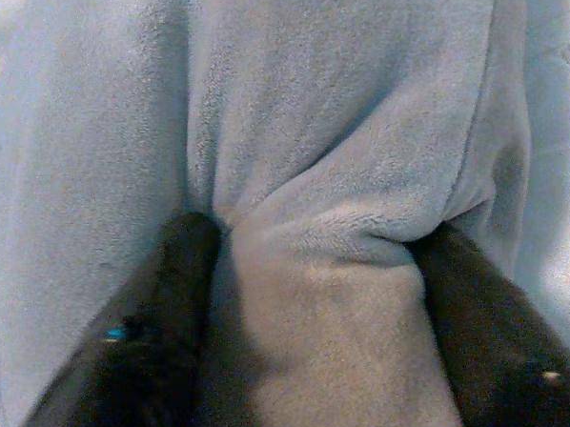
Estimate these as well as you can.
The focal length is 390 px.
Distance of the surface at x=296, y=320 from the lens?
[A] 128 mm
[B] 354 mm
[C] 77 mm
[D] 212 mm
[C] 77 mm
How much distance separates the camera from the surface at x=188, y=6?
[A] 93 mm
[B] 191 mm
[A] 93 mm
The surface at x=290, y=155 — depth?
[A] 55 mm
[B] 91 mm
[B] 91 mm
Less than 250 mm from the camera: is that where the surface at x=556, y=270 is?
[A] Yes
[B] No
[A] Yes
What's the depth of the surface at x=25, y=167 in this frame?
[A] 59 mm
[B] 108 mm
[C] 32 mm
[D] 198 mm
[B] 108 mm
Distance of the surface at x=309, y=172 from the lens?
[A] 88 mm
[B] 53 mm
[A] 88 mm
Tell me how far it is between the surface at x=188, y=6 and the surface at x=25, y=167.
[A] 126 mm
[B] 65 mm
[B] 65 mm
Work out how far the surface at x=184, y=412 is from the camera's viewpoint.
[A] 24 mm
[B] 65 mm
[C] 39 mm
[B] 65 mm
